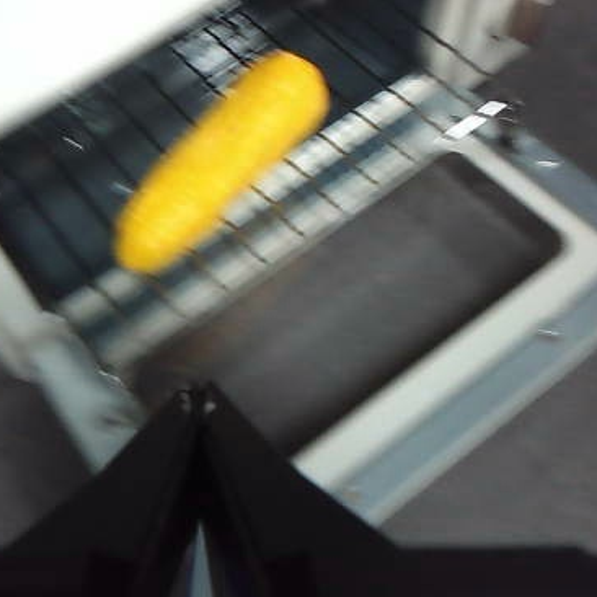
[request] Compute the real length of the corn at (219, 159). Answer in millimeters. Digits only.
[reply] 133
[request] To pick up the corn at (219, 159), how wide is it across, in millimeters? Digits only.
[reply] 40
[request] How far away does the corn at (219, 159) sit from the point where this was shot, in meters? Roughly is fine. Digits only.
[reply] 0.34
